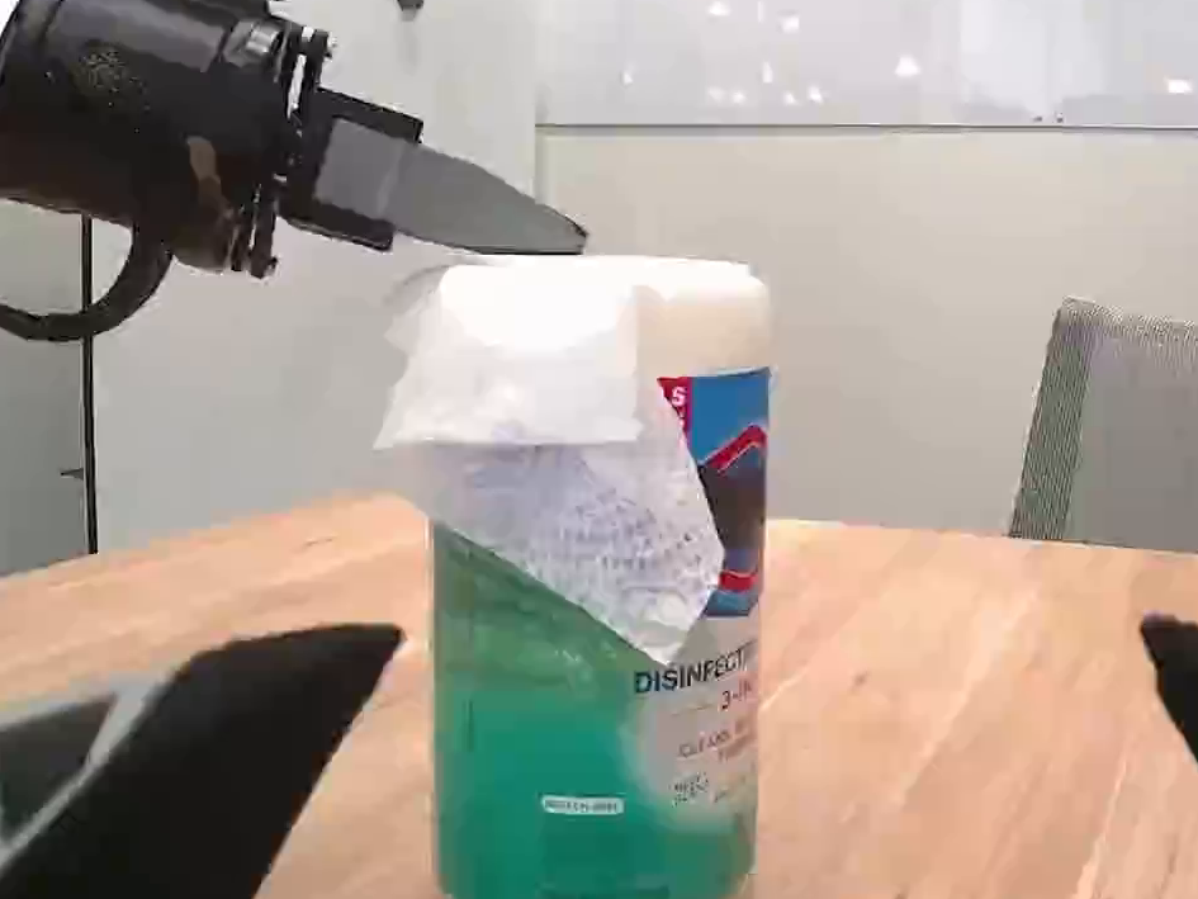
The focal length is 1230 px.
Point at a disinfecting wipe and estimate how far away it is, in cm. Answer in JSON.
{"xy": [581, 402], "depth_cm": 32.4}
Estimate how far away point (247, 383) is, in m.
2.180
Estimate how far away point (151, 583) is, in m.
0.745
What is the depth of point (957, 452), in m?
2.766
